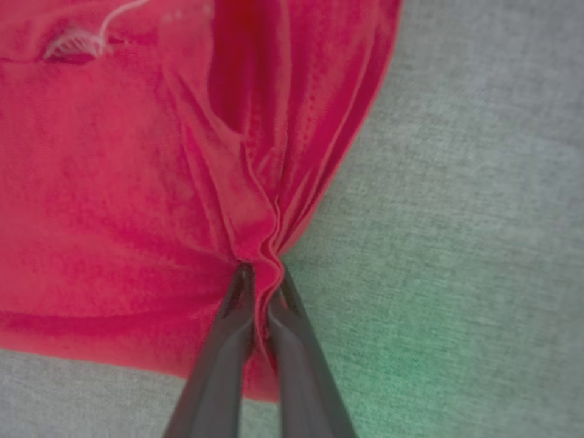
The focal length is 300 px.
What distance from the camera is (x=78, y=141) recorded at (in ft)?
0.266

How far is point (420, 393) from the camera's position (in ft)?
0.316

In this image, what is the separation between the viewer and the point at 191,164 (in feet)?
0.267

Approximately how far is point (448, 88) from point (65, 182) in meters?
0.112

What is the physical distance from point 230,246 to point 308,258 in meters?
0.023

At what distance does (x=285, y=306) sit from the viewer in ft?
0.251

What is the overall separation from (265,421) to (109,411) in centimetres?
5.7

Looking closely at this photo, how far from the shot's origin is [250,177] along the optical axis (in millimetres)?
80

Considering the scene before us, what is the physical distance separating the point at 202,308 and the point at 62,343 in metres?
0.052

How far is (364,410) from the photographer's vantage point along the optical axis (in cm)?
9.7

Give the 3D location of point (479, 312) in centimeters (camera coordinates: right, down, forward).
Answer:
(5.4, 2.7, 9.3)

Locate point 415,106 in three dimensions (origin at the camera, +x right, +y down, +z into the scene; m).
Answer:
(0.033, -0.031, 0.085)

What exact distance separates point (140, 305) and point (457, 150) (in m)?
0.103

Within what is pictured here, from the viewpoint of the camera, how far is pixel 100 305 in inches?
3.52

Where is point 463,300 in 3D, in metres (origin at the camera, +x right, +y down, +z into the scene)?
(0.049, 0.024, 0.092)

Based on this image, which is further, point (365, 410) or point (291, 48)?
point (365, 410)

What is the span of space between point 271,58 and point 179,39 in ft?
0.082

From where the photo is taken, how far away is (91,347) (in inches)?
3.55

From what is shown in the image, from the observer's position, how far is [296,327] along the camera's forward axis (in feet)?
0.228
